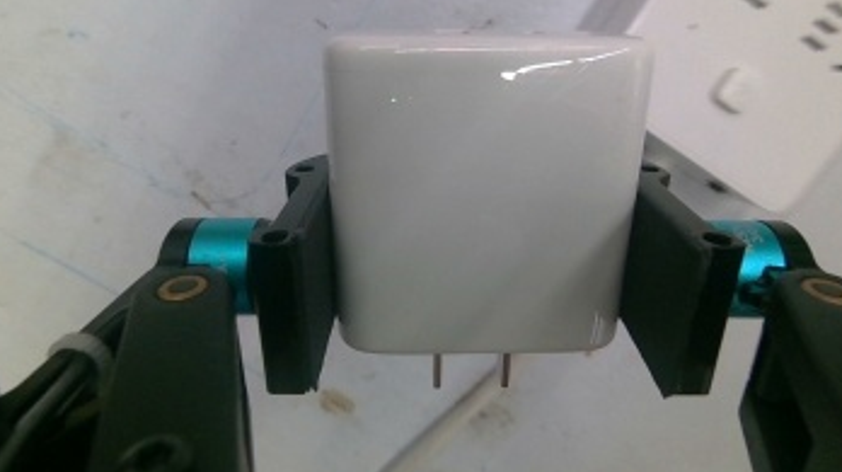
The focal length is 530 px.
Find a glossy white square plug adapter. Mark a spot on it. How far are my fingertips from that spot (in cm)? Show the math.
Where the fingertips would meet: pixel (468, 223), depth ≈ 11.4 cm
Glossy white square plug adapter: pixel (485, 124), depth ≈ 8.3 cm
Ahead = object depth − fingertip depth = 8.3 − 11.4 = -3.1 cm
Right of the fingertips ≈ 0.0 cm
Down from the fingertips ≈ -1.8 cm
Distance = √(ahead² + right² + down²) = √((-3.1)² + 0.0² + (-1.8)²) = 3.6 cm
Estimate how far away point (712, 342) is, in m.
0.075
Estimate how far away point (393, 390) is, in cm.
22.8
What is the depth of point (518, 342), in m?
0.093
